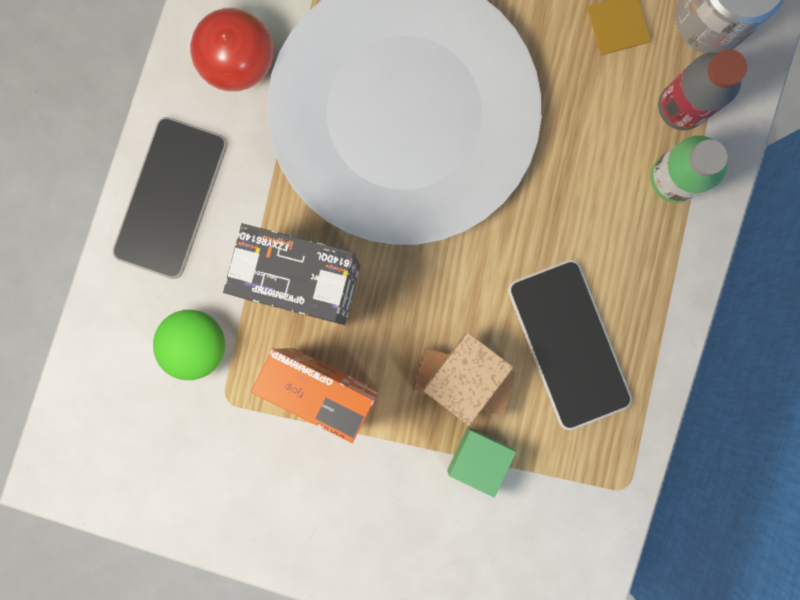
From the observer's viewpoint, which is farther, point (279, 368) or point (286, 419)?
point (286, 419)

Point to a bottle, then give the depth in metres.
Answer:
(702, 89), 0.926 metres

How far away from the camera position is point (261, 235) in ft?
2.889

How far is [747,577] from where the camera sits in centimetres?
127.8

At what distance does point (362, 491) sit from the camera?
102.8cm

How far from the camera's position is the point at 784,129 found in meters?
1.775

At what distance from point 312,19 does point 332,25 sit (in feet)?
0.066

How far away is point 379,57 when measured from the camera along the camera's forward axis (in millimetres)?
1041

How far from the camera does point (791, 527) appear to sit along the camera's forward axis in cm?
119.9

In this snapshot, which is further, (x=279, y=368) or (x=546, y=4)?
(x=546, y=4)

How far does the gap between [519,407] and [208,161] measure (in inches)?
15.08

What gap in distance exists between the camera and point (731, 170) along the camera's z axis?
1.041 metres

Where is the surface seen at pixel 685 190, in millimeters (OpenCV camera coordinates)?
(259, -99, 968)

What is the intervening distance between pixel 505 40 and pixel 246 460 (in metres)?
0.474

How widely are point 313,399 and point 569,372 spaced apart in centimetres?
28.5

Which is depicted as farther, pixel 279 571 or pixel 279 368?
pixel 279 571

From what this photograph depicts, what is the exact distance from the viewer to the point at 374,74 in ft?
3.412

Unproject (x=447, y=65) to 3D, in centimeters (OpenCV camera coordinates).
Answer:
(4.6, -22.8, 104.0)
